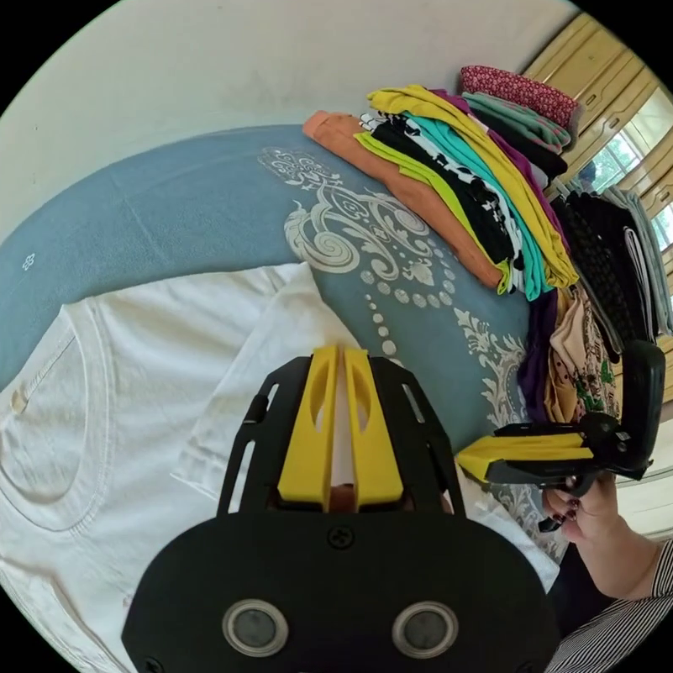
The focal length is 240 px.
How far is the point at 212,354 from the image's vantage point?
8.51 inches

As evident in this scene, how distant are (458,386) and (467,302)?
17.2 cm

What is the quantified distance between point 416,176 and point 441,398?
0.417 meters

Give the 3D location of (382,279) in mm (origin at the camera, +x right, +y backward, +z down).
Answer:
(67, -339, -84)

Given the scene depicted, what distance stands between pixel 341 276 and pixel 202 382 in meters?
0.214

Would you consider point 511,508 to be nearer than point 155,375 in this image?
No

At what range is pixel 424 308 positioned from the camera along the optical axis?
13.45 inches

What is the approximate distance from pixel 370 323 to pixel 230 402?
18.7cm

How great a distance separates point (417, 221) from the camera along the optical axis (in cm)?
45.3

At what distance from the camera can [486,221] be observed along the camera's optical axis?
1.205 feet

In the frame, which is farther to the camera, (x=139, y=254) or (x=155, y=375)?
(x=139, y=254)

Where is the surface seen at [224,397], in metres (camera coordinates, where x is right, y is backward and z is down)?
(-0.107, -0.206, 0.056)

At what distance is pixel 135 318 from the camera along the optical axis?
0.643 ft

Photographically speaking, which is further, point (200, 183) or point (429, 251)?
point (429, 251)

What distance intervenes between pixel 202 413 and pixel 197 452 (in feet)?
0.119

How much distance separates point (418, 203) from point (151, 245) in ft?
1.544

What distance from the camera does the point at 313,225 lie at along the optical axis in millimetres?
343

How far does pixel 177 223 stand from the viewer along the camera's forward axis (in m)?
0.265

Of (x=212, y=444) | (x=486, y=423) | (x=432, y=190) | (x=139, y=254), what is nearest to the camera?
(x=212, y=444)

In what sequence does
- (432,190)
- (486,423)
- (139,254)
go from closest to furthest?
(139,254) < (486,423) < (432,190)

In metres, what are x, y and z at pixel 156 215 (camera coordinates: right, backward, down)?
(-0.256, -0.258, -0.180)

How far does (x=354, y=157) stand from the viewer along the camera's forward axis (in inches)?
17.52

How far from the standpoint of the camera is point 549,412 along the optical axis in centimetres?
31.1
